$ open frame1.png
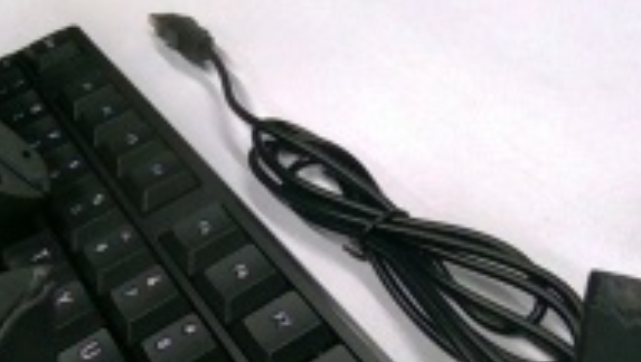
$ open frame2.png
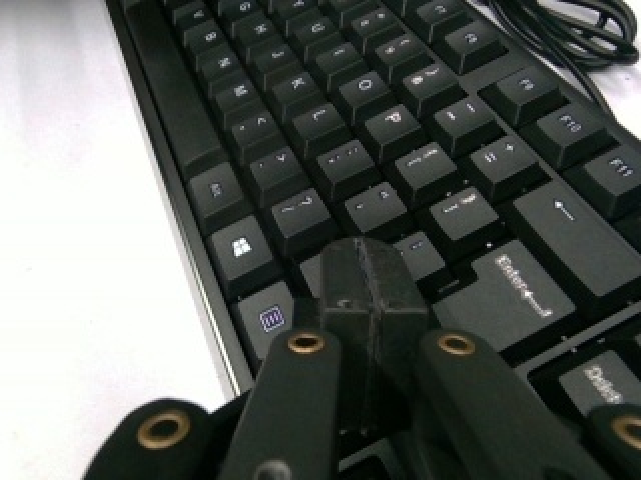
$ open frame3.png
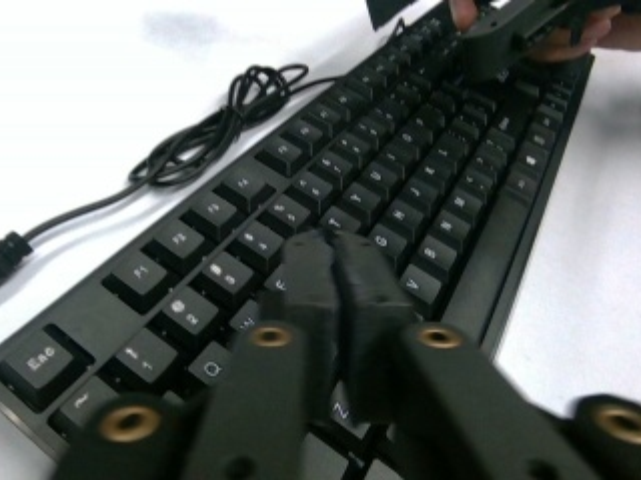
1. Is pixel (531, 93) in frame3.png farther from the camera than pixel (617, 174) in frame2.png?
Yes.
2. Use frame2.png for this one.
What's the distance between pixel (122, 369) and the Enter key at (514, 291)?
113 millimetres.
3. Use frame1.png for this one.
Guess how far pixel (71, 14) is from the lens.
329 millimetres.
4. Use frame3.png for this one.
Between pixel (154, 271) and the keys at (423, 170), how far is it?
132 millimetres.
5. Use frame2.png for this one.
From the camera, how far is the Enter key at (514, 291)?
104 millimetres.
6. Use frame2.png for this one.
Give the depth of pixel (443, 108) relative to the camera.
140 millimetres.
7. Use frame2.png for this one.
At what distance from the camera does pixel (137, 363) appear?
131 millimetres.
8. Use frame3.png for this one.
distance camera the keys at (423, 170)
211 millimetres.
